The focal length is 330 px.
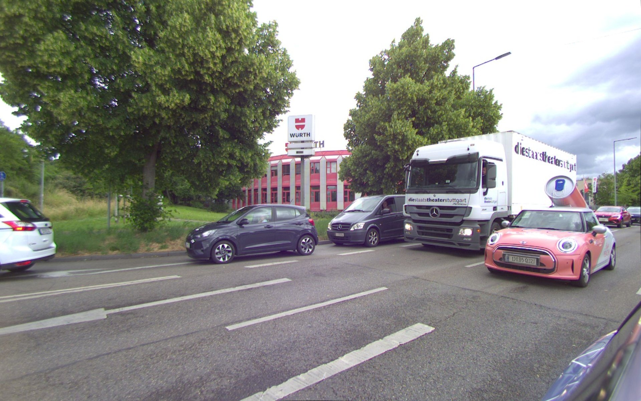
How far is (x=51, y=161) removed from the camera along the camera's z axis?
10.9 m

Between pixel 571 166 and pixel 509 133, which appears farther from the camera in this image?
pixel 571 166

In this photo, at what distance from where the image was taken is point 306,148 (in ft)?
88.1

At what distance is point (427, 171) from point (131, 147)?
10418 millimetres

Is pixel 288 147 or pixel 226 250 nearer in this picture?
pixel 226 250

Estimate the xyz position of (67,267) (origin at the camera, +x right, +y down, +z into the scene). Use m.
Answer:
(-5.95, 1.64, 7.92)

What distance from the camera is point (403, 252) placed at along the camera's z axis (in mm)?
9580

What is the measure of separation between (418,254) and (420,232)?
1.18m

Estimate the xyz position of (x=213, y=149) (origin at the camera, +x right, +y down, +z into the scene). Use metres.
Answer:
(-3.53, -1.55, 11.40)

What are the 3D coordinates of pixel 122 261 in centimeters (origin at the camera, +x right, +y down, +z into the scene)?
(-520, 167, 888)

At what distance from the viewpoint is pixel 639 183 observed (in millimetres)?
54548

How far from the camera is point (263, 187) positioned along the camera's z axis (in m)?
45.9

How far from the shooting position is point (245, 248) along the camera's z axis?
859 centimetres

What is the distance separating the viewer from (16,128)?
33.4ft

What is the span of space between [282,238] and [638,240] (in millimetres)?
14636

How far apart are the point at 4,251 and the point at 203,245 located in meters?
3.68

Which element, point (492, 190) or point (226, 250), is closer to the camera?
point (226, 250)

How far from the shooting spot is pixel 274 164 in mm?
44134

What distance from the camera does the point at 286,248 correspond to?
9.30 metres

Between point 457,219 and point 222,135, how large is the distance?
7.99 meters

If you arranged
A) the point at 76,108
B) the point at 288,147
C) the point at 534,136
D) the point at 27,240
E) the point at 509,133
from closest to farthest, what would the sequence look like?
the point at 27,240
the point at 76,108
the point at 509,133
the point at 534,136
the point at 288,147

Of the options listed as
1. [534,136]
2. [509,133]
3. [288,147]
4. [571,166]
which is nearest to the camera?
[509,133]

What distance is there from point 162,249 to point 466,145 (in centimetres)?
971
